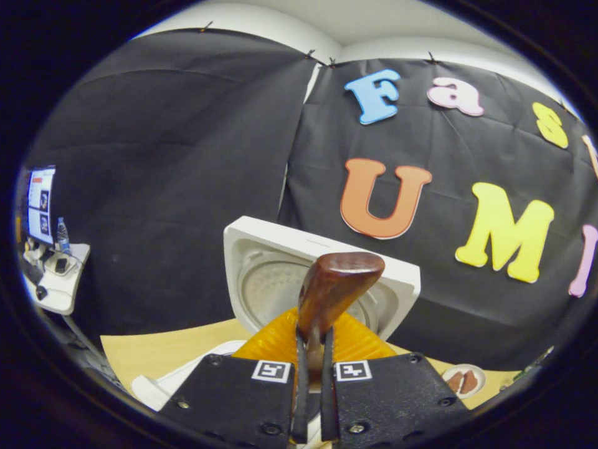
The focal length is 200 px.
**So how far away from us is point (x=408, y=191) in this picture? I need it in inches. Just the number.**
23.4

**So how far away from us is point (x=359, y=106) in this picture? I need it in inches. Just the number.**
27.6

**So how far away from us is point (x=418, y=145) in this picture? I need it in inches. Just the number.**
22.6

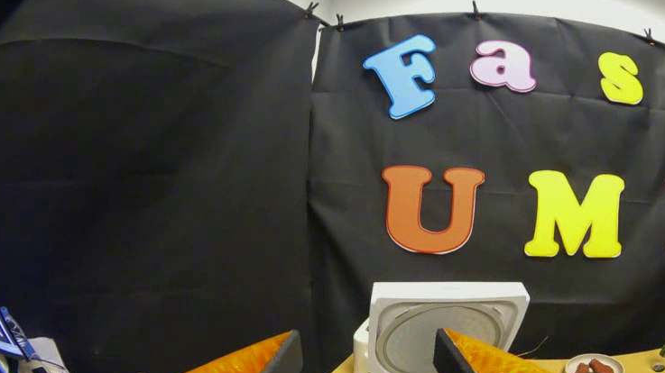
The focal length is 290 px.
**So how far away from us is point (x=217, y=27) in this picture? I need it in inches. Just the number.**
26.9

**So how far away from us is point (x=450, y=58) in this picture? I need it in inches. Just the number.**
33.1

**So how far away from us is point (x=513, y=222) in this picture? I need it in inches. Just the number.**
27.7

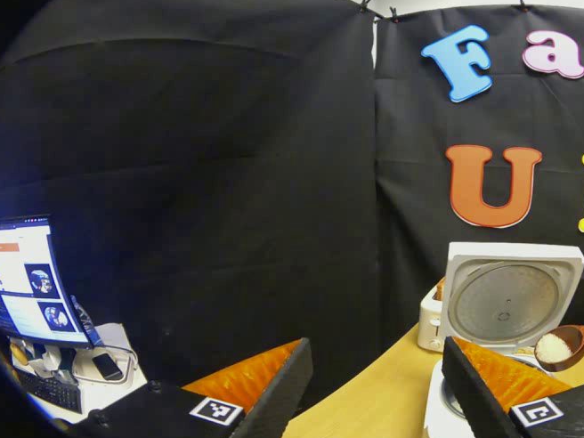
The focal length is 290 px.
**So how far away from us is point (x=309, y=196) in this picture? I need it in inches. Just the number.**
33.3

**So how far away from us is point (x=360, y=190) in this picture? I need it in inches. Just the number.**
36.8

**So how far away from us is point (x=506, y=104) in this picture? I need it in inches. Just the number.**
25.4

